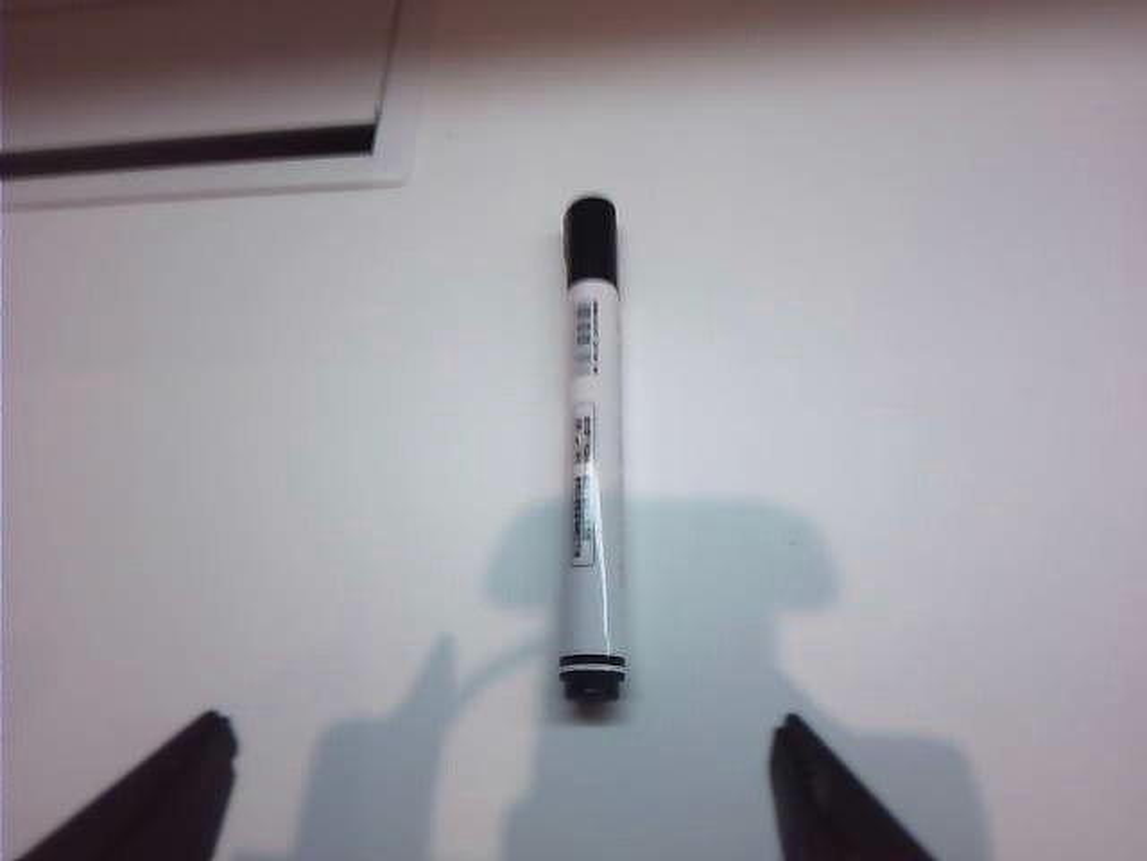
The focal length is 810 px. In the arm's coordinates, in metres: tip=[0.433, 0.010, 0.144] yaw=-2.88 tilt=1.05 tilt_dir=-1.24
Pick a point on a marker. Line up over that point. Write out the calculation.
Marker: at (592, 664)
Going straight down, the gripper lands at: (596, 806)
Offset right in the image ~ 0.000 m
Offset up in the image ~ 0.029 m
Image right, in the arm's axes = (cos(yaw), sin(yaw)) = (cos(-2.88), sin(-2.88)) = (-0.966, -0.259)
Image up, in the arm's axes = (-sin(yaw), cos(yaw)) = (0.259, -0.966)
Move = offset right * image right + offset up * image up = 0.000 * (-0.966, -0.259) + 0.029 * (0.259, -0.966) = (0.008, -0.028) m
New position = tip + move = (0.433, 0.010) + (0.008, -0.028) = (0.441, -0.018) m
Distance to move = sqrt(0.008**2 + (-0.028)**2) = 0.029 m
Lined up to begin with (within 0.02 m)? 0.029 >= 0.02, so no
